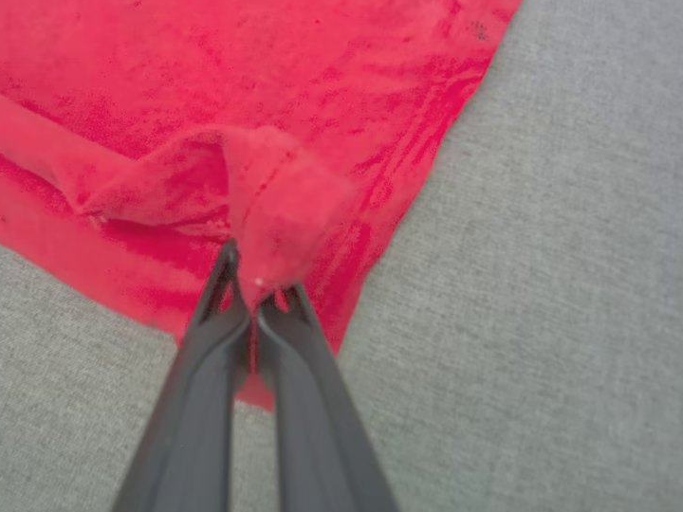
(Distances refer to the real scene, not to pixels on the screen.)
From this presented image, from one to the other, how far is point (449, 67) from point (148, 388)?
0.179m

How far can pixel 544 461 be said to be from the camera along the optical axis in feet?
0.560

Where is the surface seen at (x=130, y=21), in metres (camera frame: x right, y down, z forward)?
(-0.096, -0.109, 0.193)

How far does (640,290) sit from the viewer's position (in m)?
0.194

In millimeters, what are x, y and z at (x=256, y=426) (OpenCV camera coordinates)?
(-28, 57, 156)

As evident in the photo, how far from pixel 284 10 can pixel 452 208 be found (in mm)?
118

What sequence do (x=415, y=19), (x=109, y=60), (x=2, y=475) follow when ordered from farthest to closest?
(x=415, y=19) → (x=109, y=60) → (x=2, y=475)

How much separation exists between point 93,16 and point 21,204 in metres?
0.099

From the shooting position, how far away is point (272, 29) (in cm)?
20.4

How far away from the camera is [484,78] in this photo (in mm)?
215

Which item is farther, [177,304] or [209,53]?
[209,53]

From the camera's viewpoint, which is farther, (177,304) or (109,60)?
(109,60)

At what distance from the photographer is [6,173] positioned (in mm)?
159

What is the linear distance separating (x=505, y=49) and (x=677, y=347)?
0.138m

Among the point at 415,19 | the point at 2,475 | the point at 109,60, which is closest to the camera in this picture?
the point at 2,475

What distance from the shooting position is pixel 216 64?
0.193m

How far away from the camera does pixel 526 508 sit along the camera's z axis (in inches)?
6.53

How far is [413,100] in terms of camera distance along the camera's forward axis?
0.202 m

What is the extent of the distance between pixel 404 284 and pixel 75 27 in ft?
0.607

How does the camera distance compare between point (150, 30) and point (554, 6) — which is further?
point (554, 6)

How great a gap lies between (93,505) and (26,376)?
50 millimetres

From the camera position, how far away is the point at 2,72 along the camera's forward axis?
0.176 meters

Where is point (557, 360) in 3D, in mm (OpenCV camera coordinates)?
(73, 36, 181)
